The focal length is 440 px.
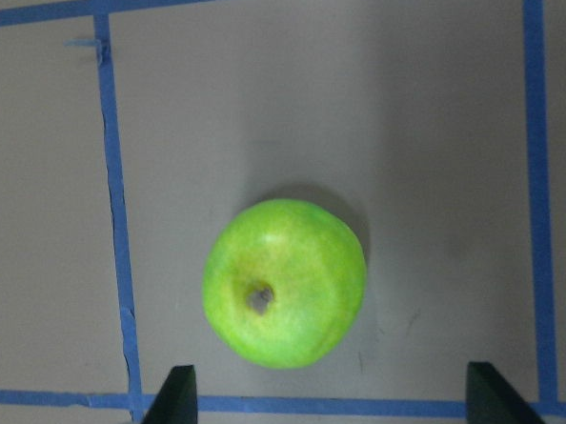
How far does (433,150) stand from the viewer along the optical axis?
0.762 feet

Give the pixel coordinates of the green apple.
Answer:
(283,282)

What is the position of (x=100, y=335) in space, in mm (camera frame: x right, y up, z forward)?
(-113, -77, 275)

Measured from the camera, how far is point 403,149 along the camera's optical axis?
23.5 centimetres

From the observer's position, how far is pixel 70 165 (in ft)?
0.886

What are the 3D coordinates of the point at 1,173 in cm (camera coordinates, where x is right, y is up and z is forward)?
(-17.5, 2.4, 27.9)

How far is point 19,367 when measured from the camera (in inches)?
11.28

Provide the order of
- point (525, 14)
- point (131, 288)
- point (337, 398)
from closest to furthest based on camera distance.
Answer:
point (525, 14) < point (337, 398) < point (131, 288)

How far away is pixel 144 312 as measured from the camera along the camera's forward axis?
269mm

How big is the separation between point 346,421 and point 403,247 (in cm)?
10.5

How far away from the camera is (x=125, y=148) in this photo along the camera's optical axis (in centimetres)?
26.4

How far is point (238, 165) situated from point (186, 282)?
0.076 metres

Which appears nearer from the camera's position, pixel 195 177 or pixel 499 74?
pixel 499 74

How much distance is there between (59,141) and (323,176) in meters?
0.161

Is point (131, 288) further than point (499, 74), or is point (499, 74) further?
point (131, 288)

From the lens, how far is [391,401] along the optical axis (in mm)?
245

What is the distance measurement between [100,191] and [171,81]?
0.257ft

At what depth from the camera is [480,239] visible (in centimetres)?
23.1
